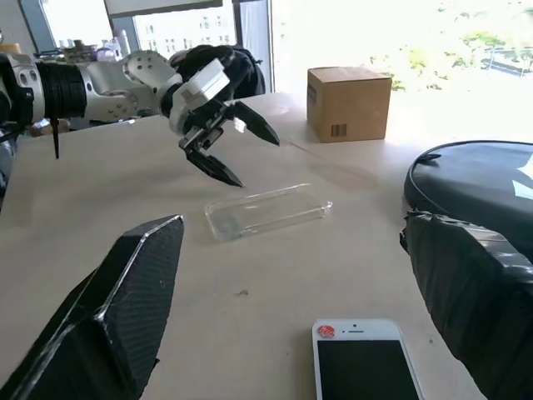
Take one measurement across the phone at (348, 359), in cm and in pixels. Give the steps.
Actual span ≈ 5.8 cm
Opposite edges: (313, 359), (409, 359)
Apparent span = 409 − 313 = 96 px
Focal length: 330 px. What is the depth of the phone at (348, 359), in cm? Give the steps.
Distance = focal length × actual span ÷ apparent span = 330 × 5.8 ÷ 96 = 19.9 cm
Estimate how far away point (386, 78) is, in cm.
47.0
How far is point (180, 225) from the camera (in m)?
0.099
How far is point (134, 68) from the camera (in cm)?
36.9
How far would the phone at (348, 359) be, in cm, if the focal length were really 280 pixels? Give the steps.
Distance = focal length × actual span ÷ apparent span = 280 × 5.8 ÷ 96 = 16.9 cm
